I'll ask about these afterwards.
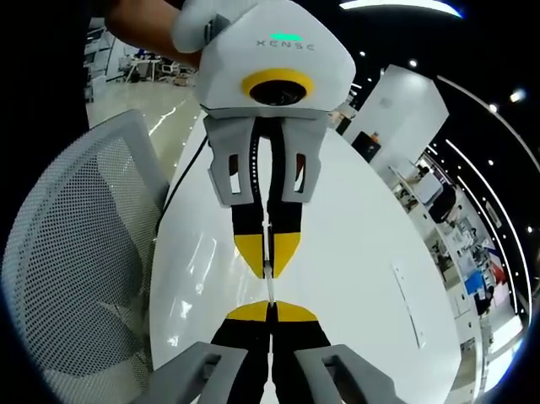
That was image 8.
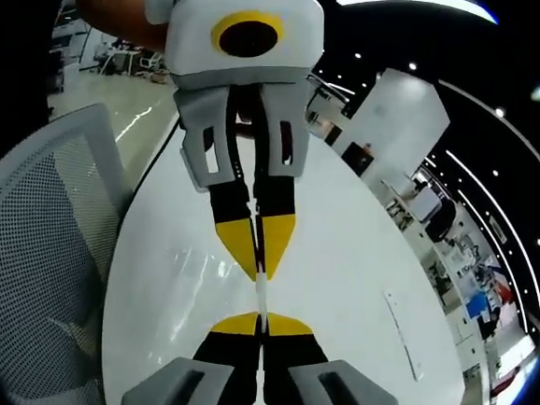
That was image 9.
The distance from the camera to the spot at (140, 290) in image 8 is 181 mm.
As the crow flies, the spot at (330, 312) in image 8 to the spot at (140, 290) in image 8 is 299 mm.
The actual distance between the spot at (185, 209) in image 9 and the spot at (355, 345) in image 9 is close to 388 mm.
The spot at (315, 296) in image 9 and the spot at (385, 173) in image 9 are 2645 mm apart.
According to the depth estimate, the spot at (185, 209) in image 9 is 312 mm from the camera.
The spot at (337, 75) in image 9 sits 4775 mm from the camera.
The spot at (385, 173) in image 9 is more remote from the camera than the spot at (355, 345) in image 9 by 2135 mm.
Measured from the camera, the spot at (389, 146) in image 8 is 1977 mm away.
